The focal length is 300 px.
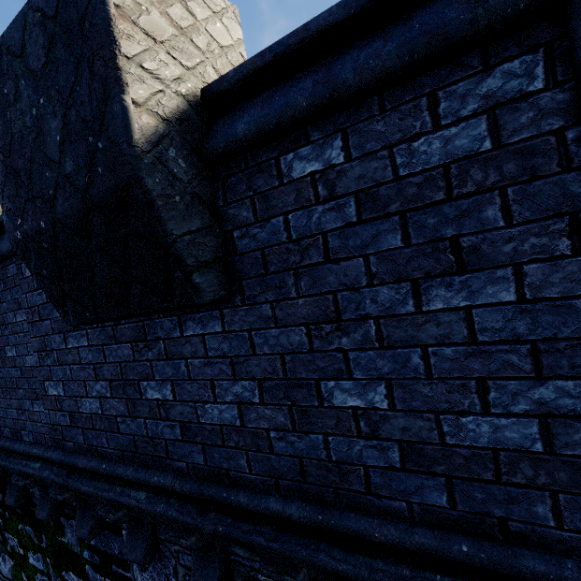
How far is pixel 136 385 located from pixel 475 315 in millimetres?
2345

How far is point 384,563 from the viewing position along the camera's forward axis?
1645mm

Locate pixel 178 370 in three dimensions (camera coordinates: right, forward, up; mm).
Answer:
(-786, 2097, -556)

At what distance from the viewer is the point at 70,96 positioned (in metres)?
1.50

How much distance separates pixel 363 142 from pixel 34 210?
1905 mm

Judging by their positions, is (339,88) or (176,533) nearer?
(339,88)

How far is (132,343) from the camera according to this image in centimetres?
231

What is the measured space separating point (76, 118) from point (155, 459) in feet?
7.61

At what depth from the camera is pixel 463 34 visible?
3.58ft

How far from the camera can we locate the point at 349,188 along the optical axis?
1.42 meters

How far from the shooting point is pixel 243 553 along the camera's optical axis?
268 cm

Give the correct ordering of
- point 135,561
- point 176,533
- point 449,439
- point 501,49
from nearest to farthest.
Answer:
point 501,49, point 449,439, point 176,533, point 135,561

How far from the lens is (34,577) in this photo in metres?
4.92

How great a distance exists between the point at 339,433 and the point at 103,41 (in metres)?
2.19

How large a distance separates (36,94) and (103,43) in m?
0.63

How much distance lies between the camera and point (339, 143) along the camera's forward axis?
1424 mm

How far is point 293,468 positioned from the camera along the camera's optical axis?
5.69 ft

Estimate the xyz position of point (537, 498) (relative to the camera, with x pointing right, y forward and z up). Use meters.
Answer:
(0.99, 1.20, -0.83)

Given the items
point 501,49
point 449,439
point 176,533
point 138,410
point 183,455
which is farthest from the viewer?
point 176,533

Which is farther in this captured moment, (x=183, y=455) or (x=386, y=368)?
(x=183, y=455)

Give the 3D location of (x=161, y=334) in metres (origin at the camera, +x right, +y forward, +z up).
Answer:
(-0.92, 2.14, -0.31)

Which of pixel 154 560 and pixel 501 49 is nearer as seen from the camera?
pixel 501 49

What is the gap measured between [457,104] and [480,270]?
67 centimetres
